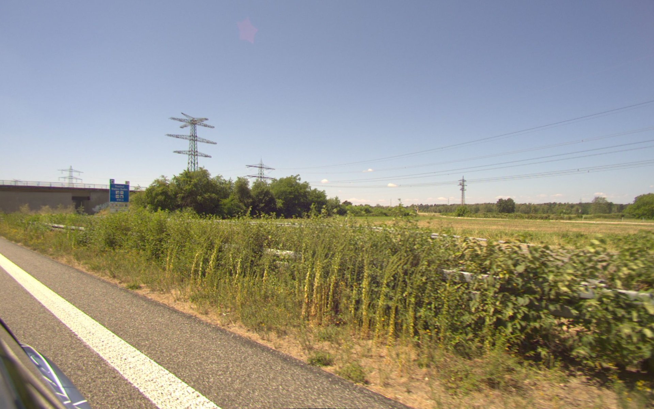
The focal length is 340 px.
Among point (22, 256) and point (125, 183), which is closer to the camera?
point (22, 256)

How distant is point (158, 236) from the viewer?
27.2 ft

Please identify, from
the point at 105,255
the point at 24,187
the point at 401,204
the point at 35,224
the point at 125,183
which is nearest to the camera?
the point at 401,204

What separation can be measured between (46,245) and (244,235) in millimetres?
11644

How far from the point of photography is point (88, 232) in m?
12.2

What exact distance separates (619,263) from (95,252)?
12.5 metres

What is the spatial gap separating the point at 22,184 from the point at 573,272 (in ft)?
345

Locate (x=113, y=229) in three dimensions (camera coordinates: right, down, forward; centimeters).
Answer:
(-619, 75, 1009)

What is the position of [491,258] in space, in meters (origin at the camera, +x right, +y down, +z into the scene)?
(1.79, 0.57, 3.59)

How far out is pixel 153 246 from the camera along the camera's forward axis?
8222 mm

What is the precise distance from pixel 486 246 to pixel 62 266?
33.1ft

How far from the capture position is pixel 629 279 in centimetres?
300

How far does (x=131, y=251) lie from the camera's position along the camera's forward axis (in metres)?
9.32

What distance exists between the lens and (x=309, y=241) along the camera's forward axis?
5.73 metres

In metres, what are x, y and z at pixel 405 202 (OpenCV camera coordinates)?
(1.11, -0.01, 4.53)

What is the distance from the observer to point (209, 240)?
6.97 meters

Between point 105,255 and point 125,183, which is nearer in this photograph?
point 105,255

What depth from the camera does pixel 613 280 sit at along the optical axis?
9.00 feet

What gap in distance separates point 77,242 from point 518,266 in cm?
1435

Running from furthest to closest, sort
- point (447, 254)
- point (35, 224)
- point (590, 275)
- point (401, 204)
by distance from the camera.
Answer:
point (35, 224)
point (401, 204)
point (447, 254)
point (590, 275)

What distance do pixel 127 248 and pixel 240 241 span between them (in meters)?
4.45

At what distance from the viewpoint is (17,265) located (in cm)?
911

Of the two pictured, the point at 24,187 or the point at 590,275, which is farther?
the point at 24,187
